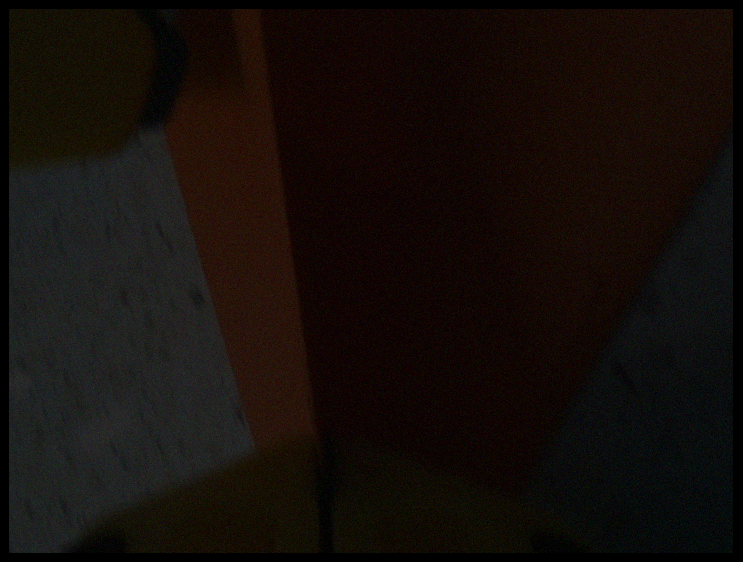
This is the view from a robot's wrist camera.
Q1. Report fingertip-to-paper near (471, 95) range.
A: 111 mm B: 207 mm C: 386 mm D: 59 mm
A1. D

